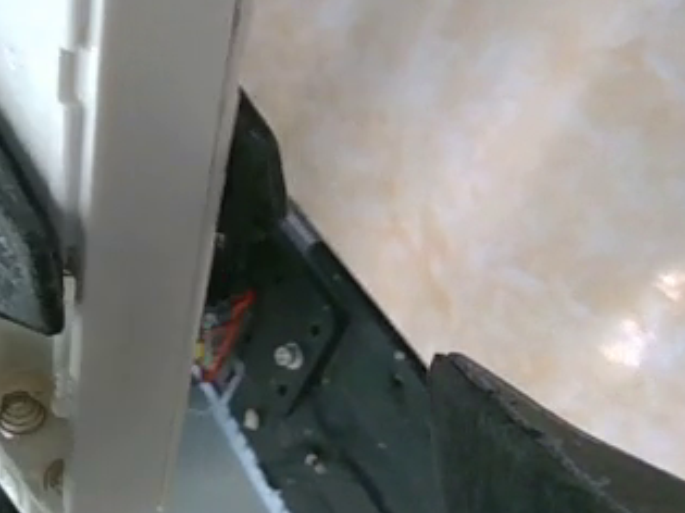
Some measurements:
Compute the depth of pixel (16, 224) in camera coordinates.
A) 8.0 inches
B) 2.0 inches
C) 3.9 inches
Answer:
C) 3.9 inches
How far does the camera sit from pixel (107, 172)?
A) 5.7 inches
B) 3.9 inches
Answer:
B) 3.9 inches
between pixel (188, 459) and pixel (198, 103) which is further from camera
A) pixel (198, 103)
B) pixel (188, 459)
Answer:
B) pixel (188, 459)
What is the true 3D distance from pixel (627, 220) to pixel (188, 459)?
A) 12.4 inches
B) 26.3 inches
Answer:
A) 12.4 inches
i need the depth for pixel (290, 20)
A) 19.9 inches
B) 38.8 inches
Answer:
A) 19.9 inches
Check whether pixel (627, 220) lies at a greater depth than pixel (129, 353).
A) Yes
B) No
Answer:
A) Yes
